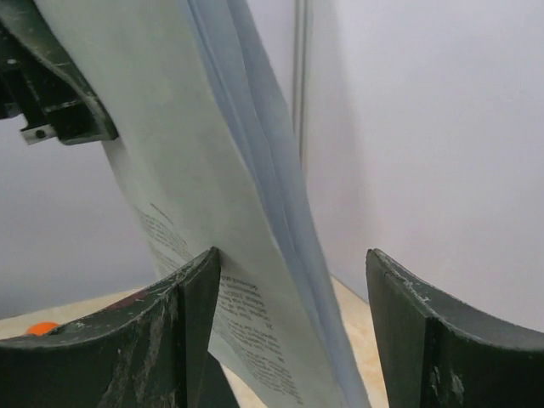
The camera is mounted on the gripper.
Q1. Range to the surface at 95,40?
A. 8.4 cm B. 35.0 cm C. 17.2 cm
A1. C

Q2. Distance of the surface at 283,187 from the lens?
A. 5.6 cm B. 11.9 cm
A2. B

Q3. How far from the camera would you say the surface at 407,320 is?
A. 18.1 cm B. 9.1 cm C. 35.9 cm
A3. B

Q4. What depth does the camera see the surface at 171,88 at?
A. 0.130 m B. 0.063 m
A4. A

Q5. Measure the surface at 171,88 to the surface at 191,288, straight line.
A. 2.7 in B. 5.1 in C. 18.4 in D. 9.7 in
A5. A

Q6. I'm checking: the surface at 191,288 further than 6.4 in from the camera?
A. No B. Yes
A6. A

